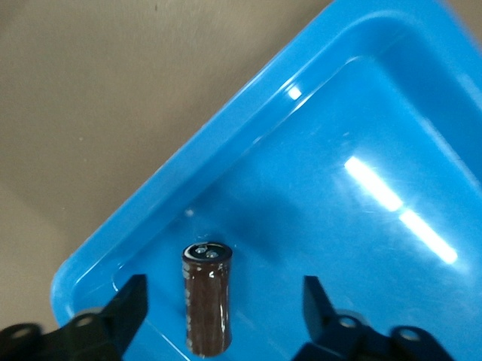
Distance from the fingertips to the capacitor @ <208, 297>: 1.0 cm.
